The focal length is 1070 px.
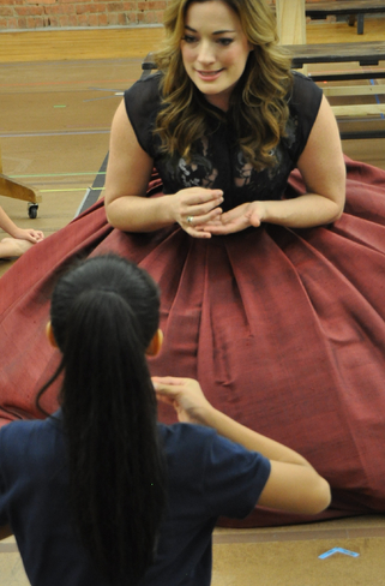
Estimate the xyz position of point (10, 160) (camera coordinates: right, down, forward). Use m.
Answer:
(-0.93, -0.67, 5.51)

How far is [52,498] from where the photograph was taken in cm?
137

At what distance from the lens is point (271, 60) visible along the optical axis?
234 cm

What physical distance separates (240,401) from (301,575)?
0.39 metres

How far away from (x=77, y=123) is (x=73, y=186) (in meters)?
1.32

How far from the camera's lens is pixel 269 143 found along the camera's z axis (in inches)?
94.4

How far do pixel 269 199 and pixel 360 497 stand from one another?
738mm

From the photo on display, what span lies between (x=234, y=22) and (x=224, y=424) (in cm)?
110

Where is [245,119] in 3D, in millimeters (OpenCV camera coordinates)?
(118, -385, 2387)

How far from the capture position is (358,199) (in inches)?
105

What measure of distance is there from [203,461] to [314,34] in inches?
290

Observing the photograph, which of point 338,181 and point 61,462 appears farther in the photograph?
point 338,181

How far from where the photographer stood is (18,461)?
1.37 meters

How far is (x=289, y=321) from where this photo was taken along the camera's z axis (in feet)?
7.61

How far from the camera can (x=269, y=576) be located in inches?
81.6

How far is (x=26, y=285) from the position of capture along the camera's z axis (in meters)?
2.81

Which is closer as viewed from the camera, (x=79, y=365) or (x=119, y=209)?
(x=79, y=365)

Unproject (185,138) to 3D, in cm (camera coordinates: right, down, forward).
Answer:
(-2, -34, 240)

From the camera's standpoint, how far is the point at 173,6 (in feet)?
7.51

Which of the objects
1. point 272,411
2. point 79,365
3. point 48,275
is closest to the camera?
point 79,365

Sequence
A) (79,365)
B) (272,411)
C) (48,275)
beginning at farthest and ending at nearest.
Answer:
(48,275) → (272,411) → (79,365)

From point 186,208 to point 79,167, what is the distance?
118 inches

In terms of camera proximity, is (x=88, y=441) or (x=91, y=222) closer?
(x=88, y=441)
